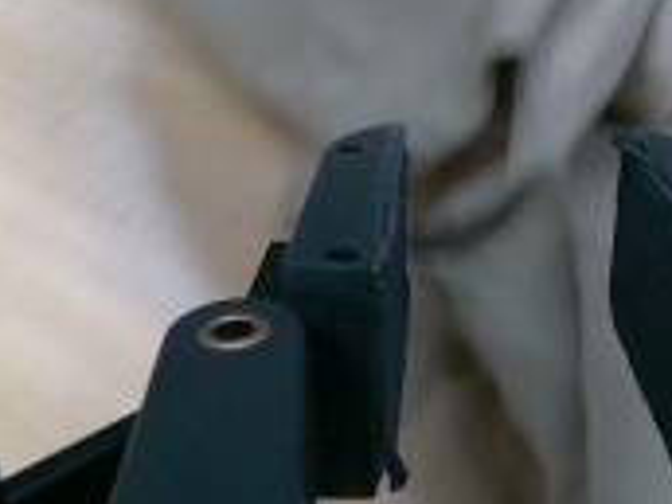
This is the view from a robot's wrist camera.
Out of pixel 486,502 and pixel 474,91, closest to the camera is pixel 486,502.
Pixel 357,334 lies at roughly 0.076 meters from the camera.
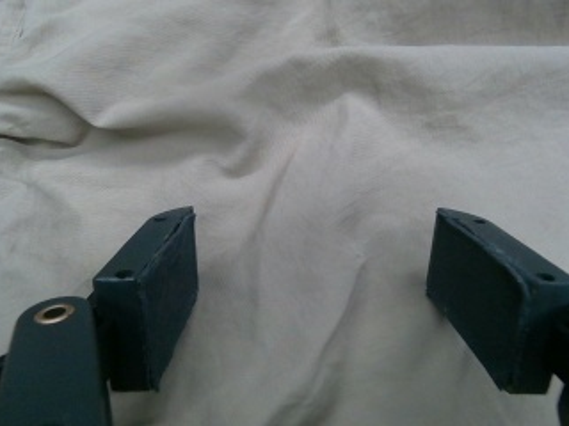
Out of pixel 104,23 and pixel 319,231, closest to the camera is pixel 319,231.
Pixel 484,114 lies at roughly 0.126 meters from the camera.
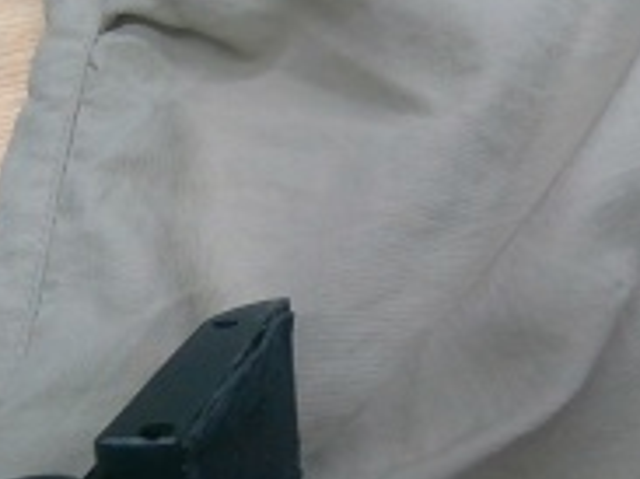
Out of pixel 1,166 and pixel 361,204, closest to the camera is pixel 361,204.
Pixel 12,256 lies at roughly 0.125 meters from the camera.
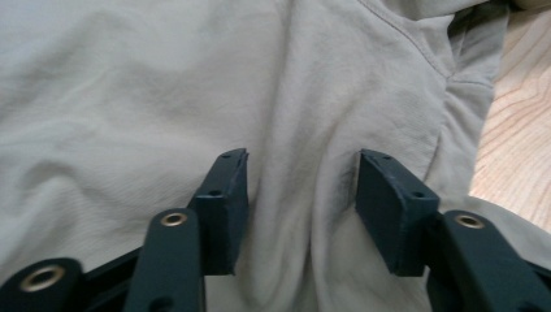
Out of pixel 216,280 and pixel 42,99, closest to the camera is pixel 216,280.
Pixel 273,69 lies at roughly 0.133 meters from the camera.
